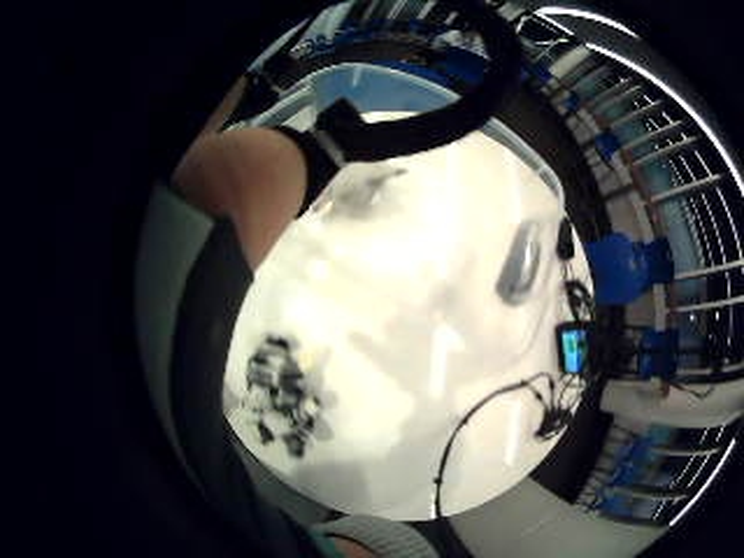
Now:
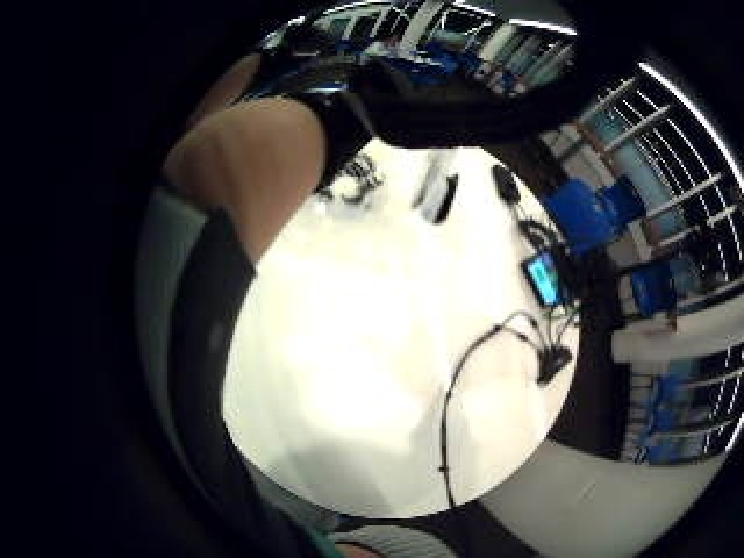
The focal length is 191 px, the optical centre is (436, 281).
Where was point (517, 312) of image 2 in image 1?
[542, 373]
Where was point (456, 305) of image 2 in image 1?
[494, 364]
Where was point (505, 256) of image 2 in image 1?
[545, 315]
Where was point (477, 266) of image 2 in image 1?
[520, 323]
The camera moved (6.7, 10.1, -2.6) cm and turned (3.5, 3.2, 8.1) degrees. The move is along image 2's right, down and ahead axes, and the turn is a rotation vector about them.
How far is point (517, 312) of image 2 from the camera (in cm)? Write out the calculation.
Match in image 1: (542, 373)
Lens distortion: too large to triangulate
Depth by eye ≈ 34.3 cm
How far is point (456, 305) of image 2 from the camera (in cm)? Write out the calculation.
Match in image 1: (494, 364)
Lens distortion: too large to triangulate
Depth by eye ≈ 30.9 cm
